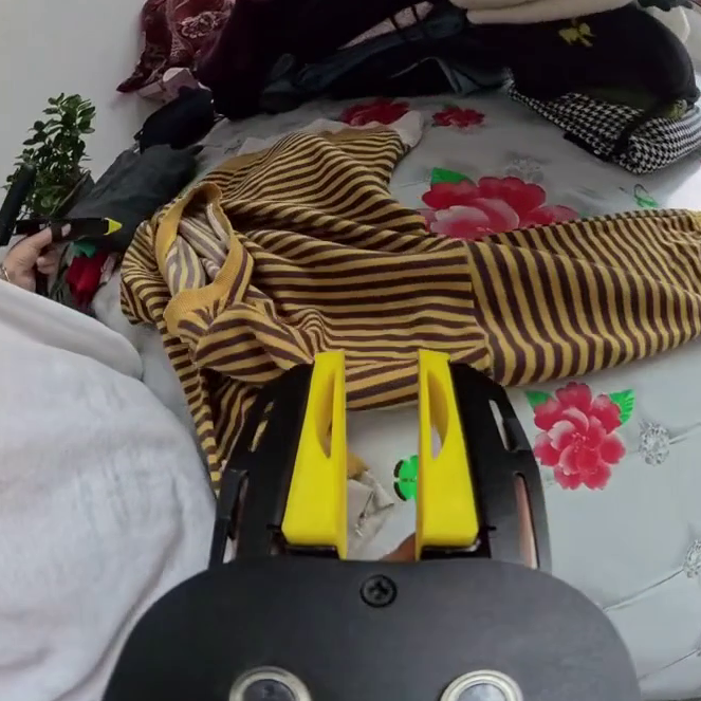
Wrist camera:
| measured distance the surface at <573, 211> to the surface at <290, 416> | 11.0 in |
| the surface at <290, 416> camera range | 3.5 in |
| measured depth of the surface at <573, 211> | 7.8 in |
| depth to the surface at <547, 243> | 7.5 in |
| the surface at <296, 460> camera range | 3.0 in |
| far object the surface at <531, 289> vs the surface at <338, 135> | The surface at <338, 135> |
| the surface at <364, 518> range from camera | 6.4 in |
